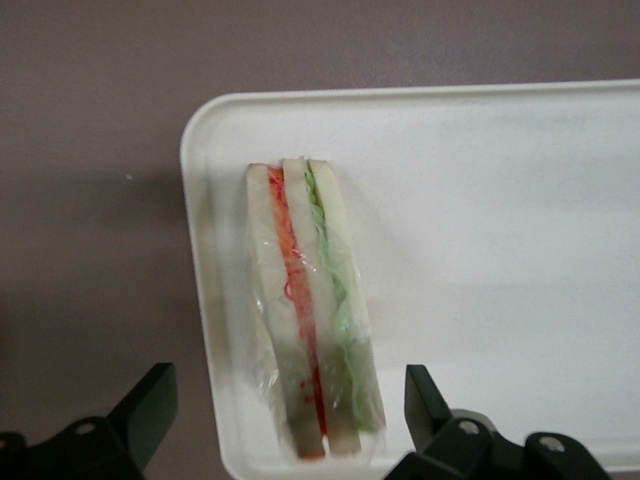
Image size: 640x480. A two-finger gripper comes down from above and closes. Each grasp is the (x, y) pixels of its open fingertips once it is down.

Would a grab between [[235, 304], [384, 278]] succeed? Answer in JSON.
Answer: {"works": true}

